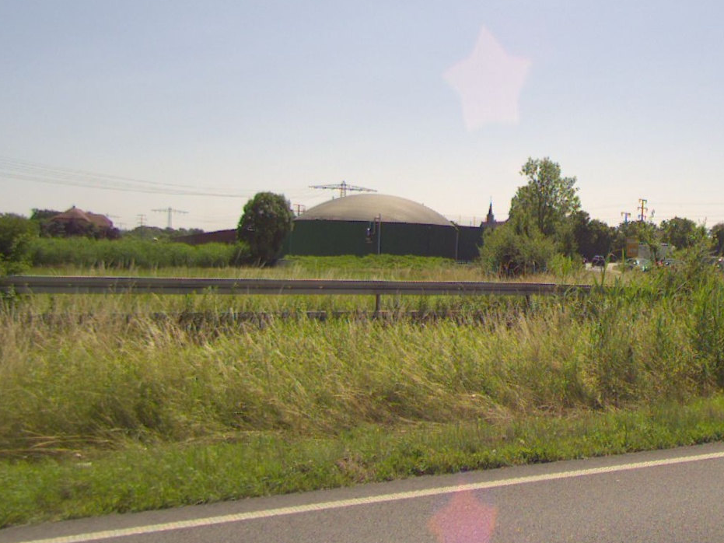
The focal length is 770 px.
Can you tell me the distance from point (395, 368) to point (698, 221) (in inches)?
704

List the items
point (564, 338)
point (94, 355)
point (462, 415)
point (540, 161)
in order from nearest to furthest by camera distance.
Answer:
point (94, 355) < point (462, 415) < point (564, 338) < point (540, 161)

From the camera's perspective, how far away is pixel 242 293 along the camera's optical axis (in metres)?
16.4

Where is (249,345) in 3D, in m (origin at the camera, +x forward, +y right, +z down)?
(8.76, -1.19, 0.77)

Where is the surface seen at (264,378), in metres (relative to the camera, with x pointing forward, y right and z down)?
(8.01, -0.94, 1.04)

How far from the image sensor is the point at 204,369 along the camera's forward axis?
827 cm

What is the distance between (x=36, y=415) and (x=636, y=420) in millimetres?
5362

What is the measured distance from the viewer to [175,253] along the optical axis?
77.6 metres

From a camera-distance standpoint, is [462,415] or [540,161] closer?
[462,415]

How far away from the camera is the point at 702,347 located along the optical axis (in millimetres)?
10888

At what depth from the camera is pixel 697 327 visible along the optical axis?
11058mm

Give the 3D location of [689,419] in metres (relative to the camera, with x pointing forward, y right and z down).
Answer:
(7.29, 3.30, 1.45)

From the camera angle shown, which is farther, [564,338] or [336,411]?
[564,338]

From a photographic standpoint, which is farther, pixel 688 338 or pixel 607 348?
pixel 688 338

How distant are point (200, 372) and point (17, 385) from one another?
5.24 ft

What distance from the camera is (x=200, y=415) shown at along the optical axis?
7.57 metres

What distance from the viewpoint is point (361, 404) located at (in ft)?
26.8

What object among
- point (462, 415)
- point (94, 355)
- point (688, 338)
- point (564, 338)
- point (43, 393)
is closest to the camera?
point (43, 393)

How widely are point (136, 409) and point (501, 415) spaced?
3559mm

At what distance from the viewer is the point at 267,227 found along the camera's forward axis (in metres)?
82.1

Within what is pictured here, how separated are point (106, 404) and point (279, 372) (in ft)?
5.93

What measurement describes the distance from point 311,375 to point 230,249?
71098 mm

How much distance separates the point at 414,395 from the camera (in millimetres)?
8499
